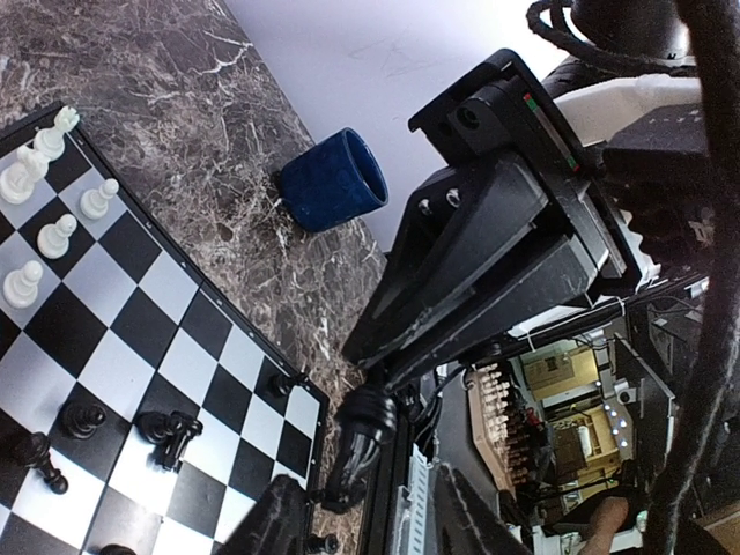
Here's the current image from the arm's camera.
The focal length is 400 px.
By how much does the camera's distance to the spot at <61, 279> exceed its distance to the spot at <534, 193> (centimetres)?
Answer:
about 3.5 cm
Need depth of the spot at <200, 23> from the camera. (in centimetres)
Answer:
about 35.7 cm
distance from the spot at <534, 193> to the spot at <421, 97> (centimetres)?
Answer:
about 49.8 cm
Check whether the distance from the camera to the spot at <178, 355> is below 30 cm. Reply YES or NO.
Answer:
YES
